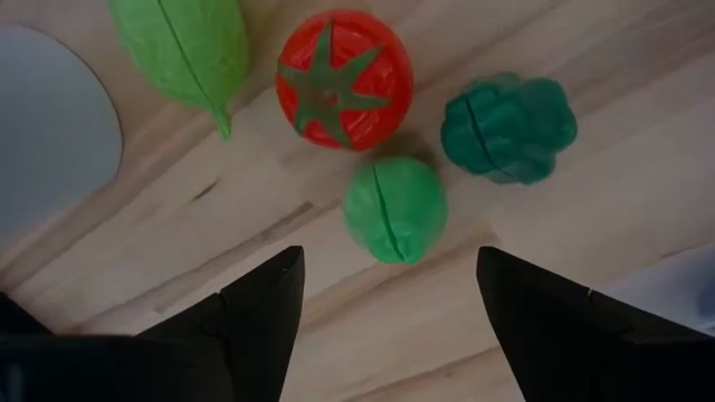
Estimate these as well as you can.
- tool-frame up/down offset to the red tomato at column 343, row 89 (centimeters; positive means up): 5.0
- tool-frame up/down offset to the light green toy fruit at column 396, row 200 (centimeters; use signs: + is up): 0.7
- the red tomato at column 343, row 89 left-right relation to gripper: left
